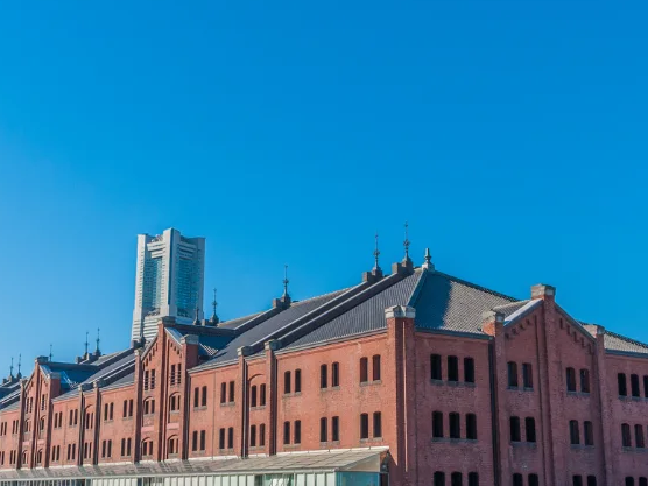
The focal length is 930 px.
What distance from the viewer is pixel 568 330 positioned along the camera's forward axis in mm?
54593

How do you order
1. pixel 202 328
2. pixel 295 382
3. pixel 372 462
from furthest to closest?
pixel 202 328 > pixel 295 382 > pixel 372 462

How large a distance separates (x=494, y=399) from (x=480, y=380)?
1244mm

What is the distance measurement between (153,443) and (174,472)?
9795 millimetres

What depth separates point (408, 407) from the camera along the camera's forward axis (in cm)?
4727

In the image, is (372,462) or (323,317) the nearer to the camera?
(372,462)

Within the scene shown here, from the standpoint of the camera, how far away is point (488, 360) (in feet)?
166

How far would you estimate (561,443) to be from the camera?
169 ft

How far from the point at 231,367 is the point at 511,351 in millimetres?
19015

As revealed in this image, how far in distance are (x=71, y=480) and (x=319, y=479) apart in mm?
32729

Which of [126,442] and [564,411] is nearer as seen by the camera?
[564,411]

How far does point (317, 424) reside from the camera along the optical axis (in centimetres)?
5242

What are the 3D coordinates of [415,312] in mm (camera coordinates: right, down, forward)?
(4942, 3795, 50360)

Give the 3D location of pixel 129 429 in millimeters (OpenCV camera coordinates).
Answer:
(-15015, 14457, 72264)

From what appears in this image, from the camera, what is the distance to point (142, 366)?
72064 mm

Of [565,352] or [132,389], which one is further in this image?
[132,389]

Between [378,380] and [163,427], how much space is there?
2422 cm

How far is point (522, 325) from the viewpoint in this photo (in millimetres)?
52609

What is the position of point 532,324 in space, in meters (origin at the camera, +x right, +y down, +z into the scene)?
(11.83, 4.66, 53.05)

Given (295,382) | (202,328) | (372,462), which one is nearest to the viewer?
(372,462)

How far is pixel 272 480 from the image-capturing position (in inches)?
1985

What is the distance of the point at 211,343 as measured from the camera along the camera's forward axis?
6929 cm

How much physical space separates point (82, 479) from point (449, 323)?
3419cm
